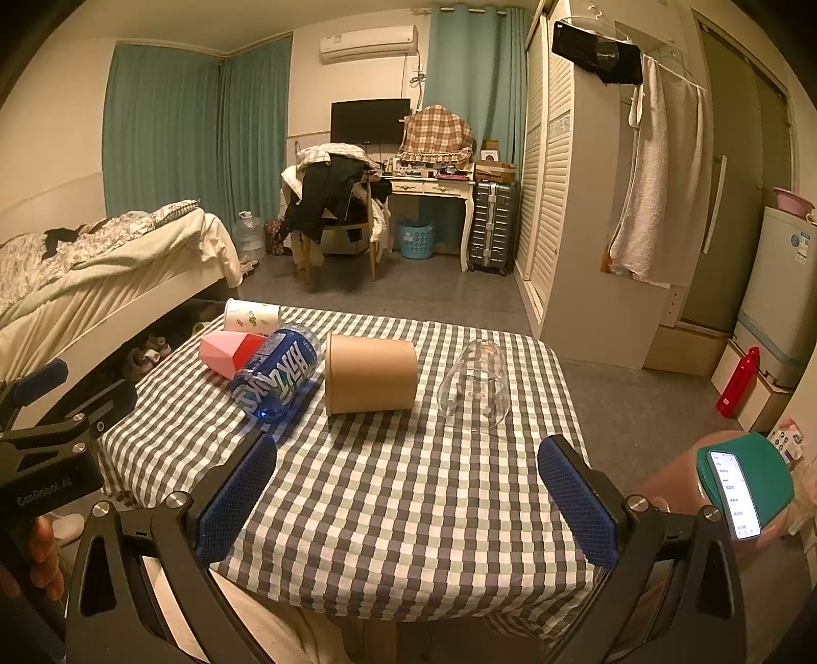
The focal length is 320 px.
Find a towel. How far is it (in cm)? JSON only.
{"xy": [659, 234], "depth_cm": 91.3}
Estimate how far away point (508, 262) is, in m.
2.44
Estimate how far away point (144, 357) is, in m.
1.04
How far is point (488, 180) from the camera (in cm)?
208.3
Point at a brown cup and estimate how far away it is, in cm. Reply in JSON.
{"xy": [370, 374], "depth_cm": 29.2}
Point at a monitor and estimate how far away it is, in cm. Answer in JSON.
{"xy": [367, 120], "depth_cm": 227.3}
